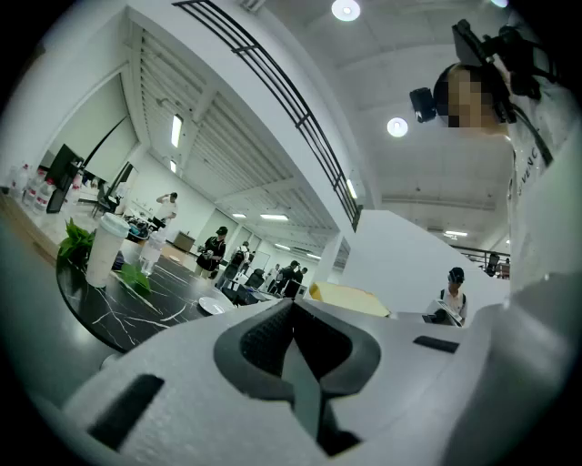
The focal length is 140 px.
How far is the point at (x=396, y=286) to the point at (x=255, y=158) (m)? Answer in JSON. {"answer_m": 4.16}
Can you tell how far the point at (x=396, y=286) is from the camera (m)? Answer in JSON. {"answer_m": 2.60}
Looking at this photo, what's the depth of the point at (x=308, y=109) (m)? Answer in JSON. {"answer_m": 2.03}
is the point at (x=366, y=211) further away than 7m from cam
Answer in JSON. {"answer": false}
Camera distance of the point at (x=255, y=158) (m)? Answer in JSON. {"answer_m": 2.45}
Q: distance between the point at (x=308, y=109) and the point at (x=326, y=182) (m)? Answer in JSON. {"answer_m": 1.45}
